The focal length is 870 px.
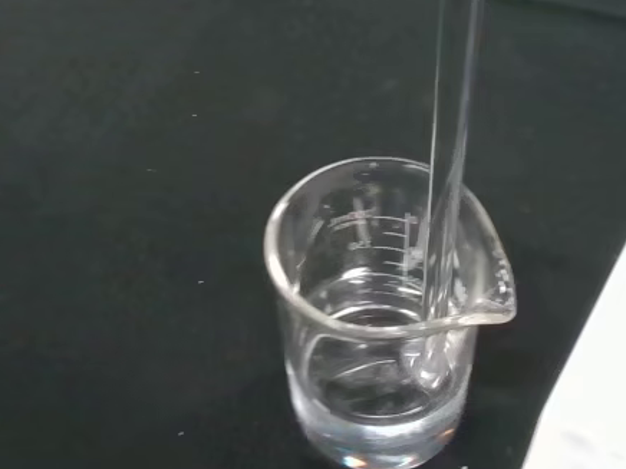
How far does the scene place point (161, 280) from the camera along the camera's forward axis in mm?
373

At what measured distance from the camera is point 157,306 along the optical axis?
1.199 feet

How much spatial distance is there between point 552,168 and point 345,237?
0.145 meters

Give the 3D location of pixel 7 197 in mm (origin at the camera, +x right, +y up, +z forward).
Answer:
(-142, 17, 405)

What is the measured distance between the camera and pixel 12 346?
0.357 metres

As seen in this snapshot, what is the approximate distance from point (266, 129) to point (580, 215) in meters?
0.151

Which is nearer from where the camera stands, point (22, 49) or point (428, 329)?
point (428, 329)

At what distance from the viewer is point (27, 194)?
1.333 ft

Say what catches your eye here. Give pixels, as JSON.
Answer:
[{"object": "glass rod", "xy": [452, 142]}, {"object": "small clear beaker", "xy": [389, 307]}]

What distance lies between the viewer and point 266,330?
356 millimetres

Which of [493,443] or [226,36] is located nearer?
[493,443]

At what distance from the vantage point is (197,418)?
1.096ft

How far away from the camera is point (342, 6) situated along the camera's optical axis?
48.0cm

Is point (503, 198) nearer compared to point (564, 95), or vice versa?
point (503, 198)

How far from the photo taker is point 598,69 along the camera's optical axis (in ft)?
1.447

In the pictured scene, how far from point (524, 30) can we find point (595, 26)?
3.6cm

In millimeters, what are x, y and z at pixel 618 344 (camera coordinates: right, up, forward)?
(85, -31, 248)

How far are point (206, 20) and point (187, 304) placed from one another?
0.185m
